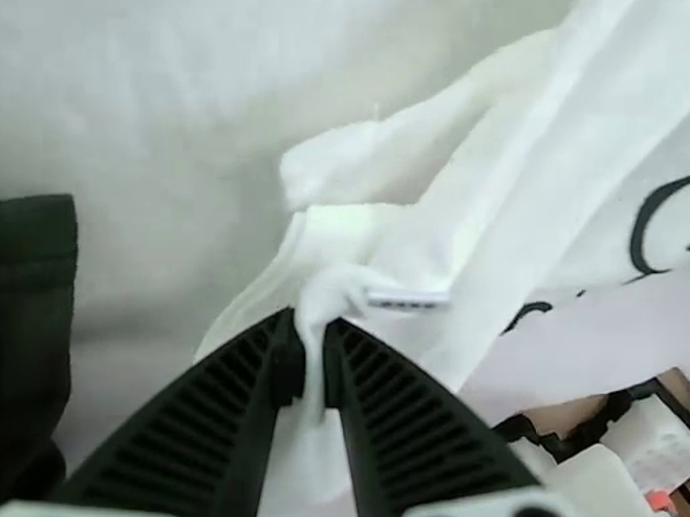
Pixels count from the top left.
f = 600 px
Query: What's the distance from my viewpoint to the spot at <382, 256>? In millimetres, please.
Result: 140
Query: Work out how far the spot at <671, 143> is from the camera's viewpoint. In millimetres, please.
Result: 150
Query: Say the depth of the spot at <657, 229>. In millimetres, please.
Result: 174
Query: camera to the spot at <420, 264> distance pls
In millimetres, please.
Result: 140
Query: For this image, determine the depth of the spot at <379, 419>. In millimetres, please.
Result: 100
Query: Give me the depth of the spot at <121, 504>. In millimetres, please.
Result: 81
Query: how far away is the spot at <42, 12> from the camera in this shot
In millimetres, please.
Result: 100
